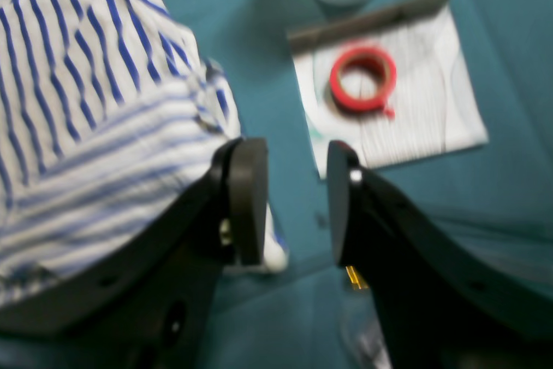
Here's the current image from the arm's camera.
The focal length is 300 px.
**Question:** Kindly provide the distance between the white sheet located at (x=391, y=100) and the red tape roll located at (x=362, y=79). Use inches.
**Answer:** Around 1.1 in

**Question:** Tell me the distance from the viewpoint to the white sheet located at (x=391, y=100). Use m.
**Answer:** Around 0.220 m

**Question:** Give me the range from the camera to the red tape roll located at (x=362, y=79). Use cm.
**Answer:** Around 22.2 cm

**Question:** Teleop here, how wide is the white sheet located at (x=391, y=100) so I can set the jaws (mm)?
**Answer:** Around 122 mm

